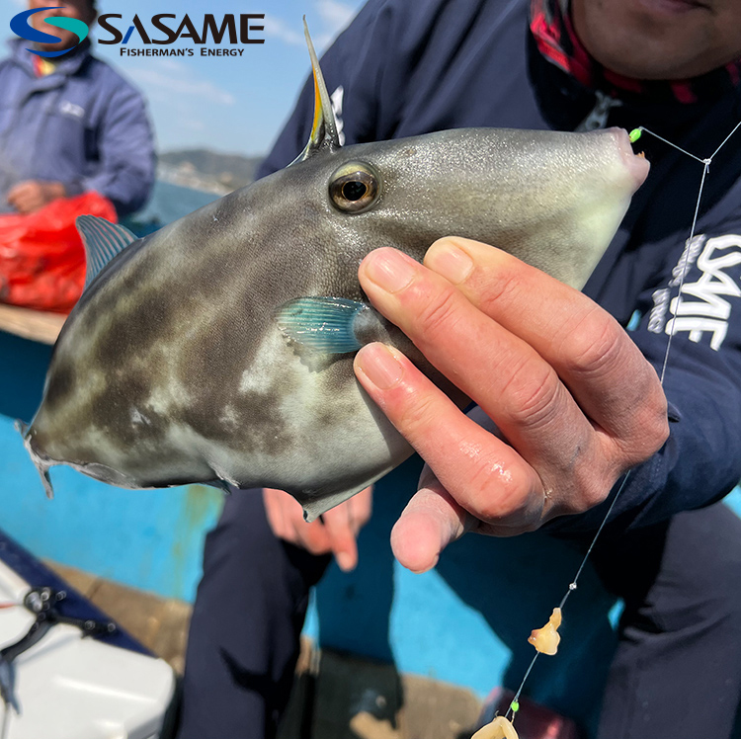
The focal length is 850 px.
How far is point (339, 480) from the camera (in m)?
0.277
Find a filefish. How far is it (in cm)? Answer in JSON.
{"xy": [295, 304], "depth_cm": 25.8}
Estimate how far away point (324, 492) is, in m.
0.282
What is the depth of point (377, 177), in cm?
25.0
